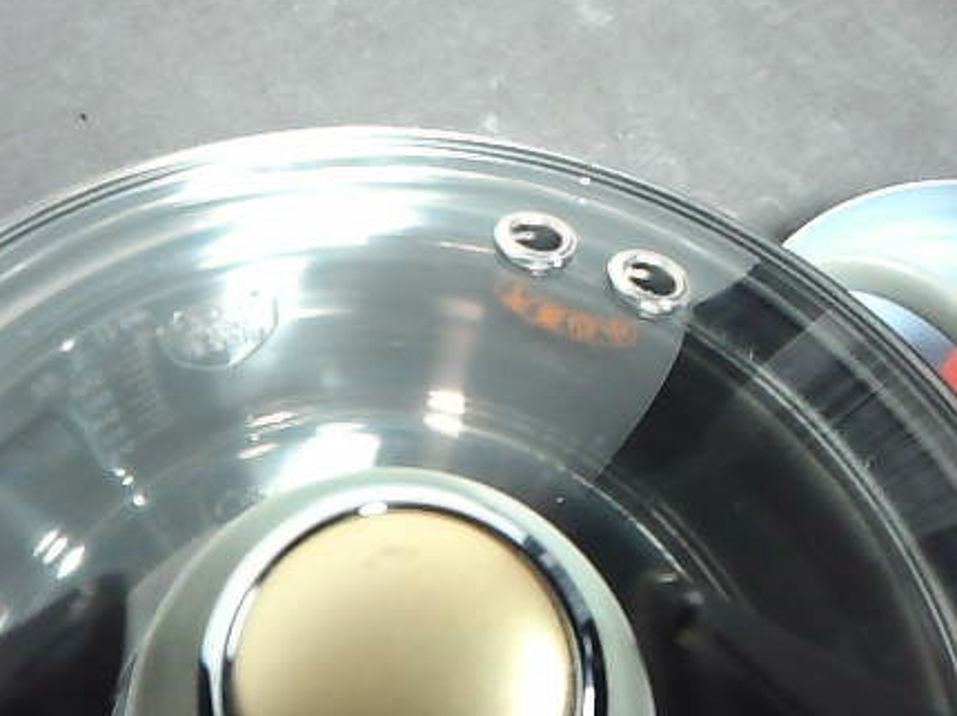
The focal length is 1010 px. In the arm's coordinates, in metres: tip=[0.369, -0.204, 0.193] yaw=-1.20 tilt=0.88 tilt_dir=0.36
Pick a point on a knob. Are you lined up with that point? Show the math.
Knob: pixel (403, 699)
Where the gripper would land if it went straight down: (385, 601)
Error right in the image ≈ 0.003 m
Error up in the image ≈ -0.015 m
Image right, in the arm's axes = (cos(yaw), sin(yaw)) = (cos(-1.20), sin(-1.20)) = (0.362, -0.932)
Image up, in the arm's axes = (-sin(yaw), cos(yaw)) = (0.932, 0.362)
Move = error right × image right + error up × image up = 0.003 × (0.362, -0.932) + (-0.015) × (0.932, 0.362) = (-0.013, -0.008) m
New position = tip + move = (0.369, -0.204) + (-0.013, -0.008) = (0.356, -0.212) m
Length of the move = √((-0.013)² + (-0.008)²) = 0.015 m
Lined up (within 0.02 m)? 0.015 < 0.02, so yes
